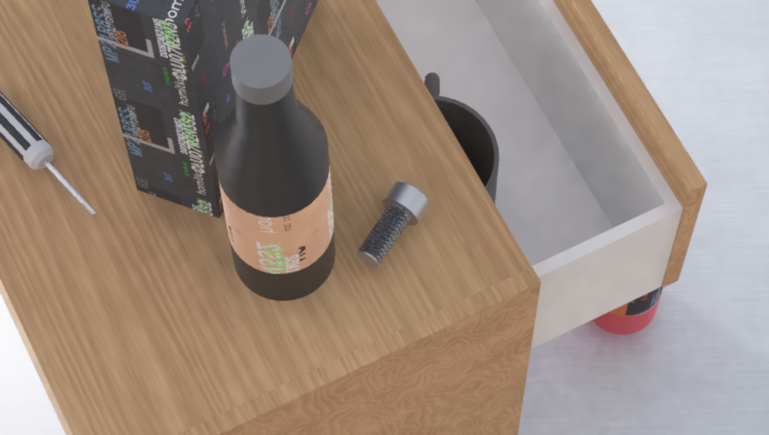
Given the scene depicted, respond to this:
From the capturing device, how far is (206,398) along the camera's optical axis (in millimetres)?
1201

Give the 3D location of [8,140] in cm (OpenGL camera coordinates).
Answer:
(-22.3, 4.6, -125.6)

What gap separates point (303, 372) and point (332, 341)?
25mm

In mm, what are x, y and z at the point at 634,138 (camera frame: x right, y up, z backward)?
(155, 49, -1314)

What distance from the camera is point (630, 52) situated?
1.86 m

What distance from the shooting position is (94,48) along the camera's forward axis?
1297 mm

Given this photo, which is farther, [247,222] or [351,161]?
[351,161]

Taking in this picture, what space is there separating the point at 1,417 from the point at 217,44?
0.70 m

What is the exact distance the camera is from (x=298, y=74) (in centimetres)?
128.8

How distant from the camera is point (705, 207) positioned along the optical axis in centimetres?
180.1

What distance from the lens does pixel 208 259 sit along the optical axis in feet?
4.06

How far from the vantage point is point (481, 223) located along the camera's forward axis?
1.25m

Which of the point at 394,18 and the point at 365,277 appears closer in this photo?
the point at 365,277

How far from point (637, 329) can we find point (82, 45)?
63.1 cm

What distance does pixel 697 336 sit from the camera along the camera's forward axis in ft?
5.75

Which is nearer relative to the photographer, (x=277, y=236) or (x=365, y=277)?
(x=277, y=236)

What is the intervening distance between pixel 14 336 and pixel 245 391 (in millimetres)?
599
